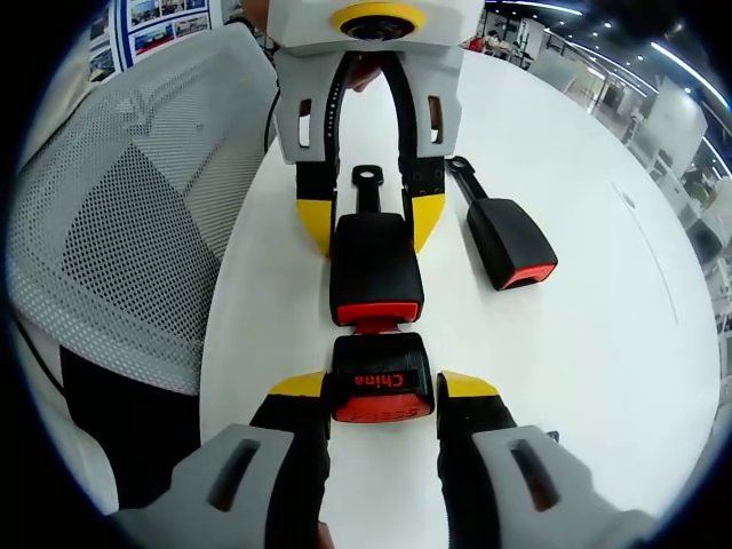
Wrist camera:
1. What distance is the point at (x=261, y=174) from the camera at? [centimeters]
Depth: 21.9 cm.
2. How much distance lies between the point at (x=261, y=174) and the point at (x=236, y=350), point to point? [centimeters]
17.8 cm
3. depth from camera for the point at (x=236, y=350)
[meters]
About 0.132 m from the camera.
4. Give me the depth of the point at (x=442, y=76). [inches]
I'd estimate 3.5 in.
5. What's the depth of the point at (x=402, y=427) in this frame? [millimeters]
Depth: 115 mm.
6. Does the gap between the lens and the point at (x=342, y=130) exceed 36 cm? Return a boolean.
False
